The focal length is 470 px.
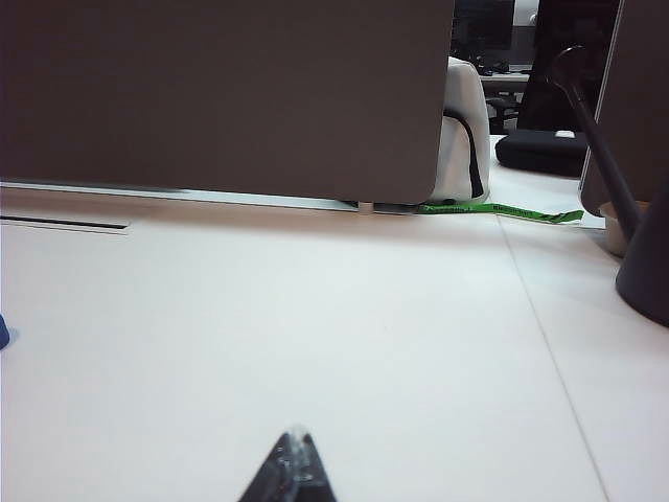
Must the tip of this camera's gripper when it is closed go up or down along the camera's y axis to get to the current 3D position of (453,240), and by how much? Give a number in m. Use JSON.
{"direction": "up", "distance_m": 0.050}

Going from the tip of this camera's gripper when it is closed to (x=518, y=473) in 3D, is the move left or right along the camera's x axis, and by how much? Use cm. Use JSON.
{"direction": "right", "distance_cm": 11.9}

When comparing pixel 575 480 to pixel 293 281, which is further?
pixel 293 281

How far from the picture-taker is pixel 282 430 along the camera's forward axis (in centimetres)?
32.7

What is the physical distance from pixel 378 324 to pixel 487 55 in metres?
3.890

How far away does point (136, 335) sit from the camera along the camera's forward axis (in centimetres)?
43.0

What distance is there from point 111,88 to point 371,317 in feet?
1.762

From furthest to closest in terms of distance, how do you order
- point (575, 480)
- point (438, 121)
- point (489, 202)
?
point (489, 202) → point (438, 121) → point (575, 480)

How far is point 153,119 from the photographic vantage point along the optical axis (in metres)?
0.716

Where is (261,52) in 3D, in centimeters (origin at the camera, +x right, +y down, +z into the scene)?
(-10.7, -26.7, 64.8)

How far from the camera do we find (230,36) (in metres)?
0.645

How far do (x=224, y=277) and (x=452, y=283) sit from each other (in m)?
0.253

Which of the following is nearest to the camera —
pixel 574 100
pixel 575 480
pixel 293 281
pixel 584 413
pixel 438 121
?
pixel 575 480

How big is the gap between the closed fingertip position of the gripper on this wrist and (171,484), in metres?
0.236

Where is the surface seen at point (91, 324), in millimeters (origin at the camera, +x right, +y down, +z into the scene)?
(-232, 70, 446)

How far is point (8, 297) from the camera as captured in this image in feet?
1.609

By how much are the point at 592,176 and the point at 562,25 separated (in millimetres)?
2566

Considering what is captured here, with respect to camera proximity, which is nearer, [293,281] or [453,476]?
[453,476]

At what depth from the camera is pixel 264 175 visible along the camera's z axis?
725 millimetres

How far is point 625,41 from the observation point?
57.7 centimetres

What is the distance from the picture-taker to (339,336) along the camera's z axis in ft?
1.410

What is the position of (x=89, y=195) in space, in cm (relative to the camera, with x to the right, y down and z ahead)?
(-42.0, -9.1, 79.9)

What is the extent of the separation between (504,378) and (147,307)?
1.105 ft

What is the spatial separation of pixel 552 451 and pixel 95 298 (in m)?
0.435

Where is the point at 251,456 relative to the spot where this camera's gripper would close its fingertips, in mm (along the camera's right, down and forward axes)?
(-48, 95, 210)

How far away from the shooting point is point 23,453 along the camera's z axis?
0.307 m

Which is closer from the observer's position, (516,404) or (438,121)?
(516,404)
